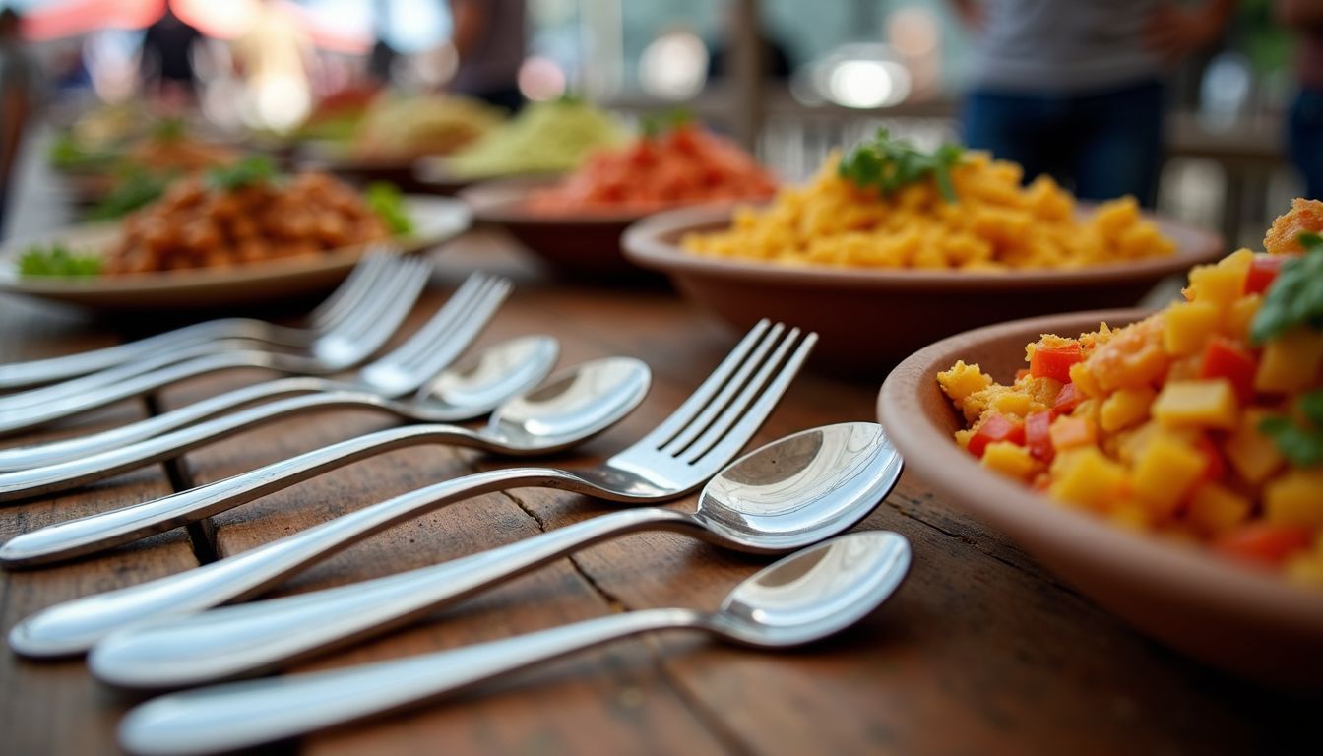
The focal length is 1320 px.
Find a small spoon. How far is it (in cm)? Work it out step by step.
Location: (341, 614)
Edges: (95, 674), (896, 463)
Size in pixels = √((896 - 95)² + (674 - 463)²) = 828 px
Actual size ≈ 18.3 cm
Depth = focal length × actual size / size in pixels = 1320 × 18.3 / 828 = 29.2 cm
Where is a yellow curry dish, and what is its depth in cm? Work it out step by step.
Location: (933, 219)
Edges: (691, 234), (1175, 246)
Size in pixels = √((1175 - 691)² + (246 - 234)²) = 484 px
Actual size ≈ 17.2 cm
Depth = focal length × actual size / size in pixels = 1320 × 17.2 / 484 = 46.9 cm
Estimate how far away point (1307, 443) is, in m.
0.248
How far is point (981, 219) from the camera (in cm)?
45.0
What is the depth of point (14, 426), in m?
0.434
